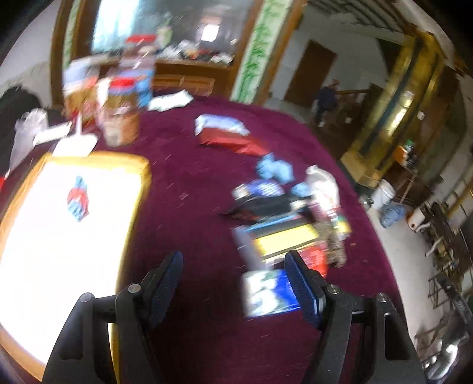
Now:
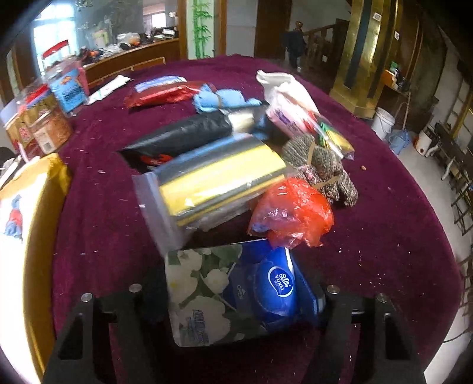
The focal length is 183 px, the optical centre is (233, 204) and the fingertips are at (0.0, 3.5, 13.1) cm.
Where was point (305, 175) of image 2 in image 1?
[321, 246]
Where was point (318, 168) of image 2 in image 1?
[329, 243]
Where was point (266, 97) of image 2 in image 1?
[309, 187]
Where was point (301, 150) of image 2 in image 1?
[323, 232]
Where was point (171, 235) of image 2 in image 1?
[256, 265]
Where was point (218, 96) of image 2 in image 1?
[275, 168]
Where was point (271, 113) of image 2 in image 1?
[310, 203]
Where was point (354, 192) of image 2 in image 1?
[344, 259]
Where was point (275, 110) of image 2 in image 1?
[313, 202]
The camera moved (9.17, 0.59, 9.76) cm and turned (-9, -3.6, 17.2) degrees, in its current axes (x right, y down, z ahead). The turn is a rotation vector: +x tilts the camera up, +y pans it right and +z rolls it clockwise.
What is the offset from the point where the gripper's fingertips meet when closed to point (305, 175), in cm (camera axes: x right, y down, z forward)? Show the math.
Match in image 1: (321, 246)
Lens distortion: too large to triangulate
Depth ~ 13.8 cm
Right of the camera ~ 5.8 cm
Down from the camera ~ -2.3 cm
From the fingertips = (right, down, depth) - fingertips = (5.8, -2.3, 13.8) - (0.0, 3.5, 13.1) = (5.8, -5.8, 0.7) cm
Would the fingertips close on that exact spot? no
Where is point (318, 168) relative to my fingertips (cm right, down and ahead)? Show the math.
Match in image 1: (329, 243)
Lens distortion: too large to triangulate
Depth ~ 13.6 cm
Right of the camera ~ 6.9 cm
Down from the camera ~ -2.9 cm
From the fingertips = (right, down, depth) - fingertips = (6.9, -2.9, 13.6) - (0.0, 3.5, 13.1) = (6.9, -6.4, 0.5) cm
Would the fingertips close on that exact spot? no
